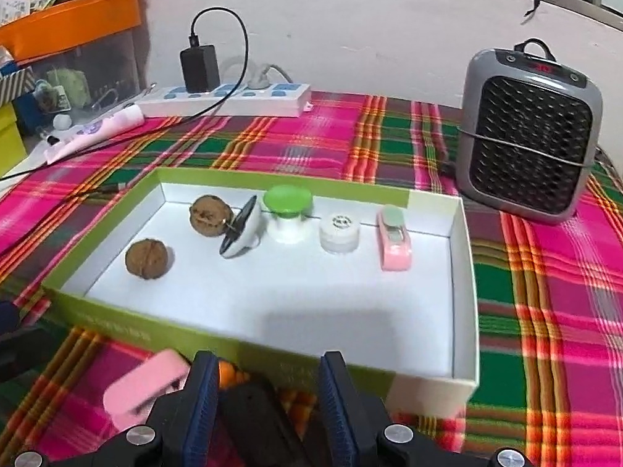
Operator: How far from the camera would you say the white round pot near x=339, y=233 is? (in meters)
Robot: around 0.24 meters
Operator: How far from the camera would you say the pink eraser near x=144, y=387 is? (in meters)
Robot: around 0.17 meters
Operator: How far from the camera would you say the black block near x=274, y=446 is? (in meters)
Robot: around 0.14 meters
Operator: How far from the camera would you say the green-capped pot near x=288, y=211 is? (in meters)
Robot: around 0.25 meters
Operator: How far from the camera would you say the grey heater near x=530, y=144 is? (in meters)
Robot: around 0.22 meters
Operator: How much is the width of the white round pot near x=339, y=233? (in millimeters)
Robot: around 26 millimeters
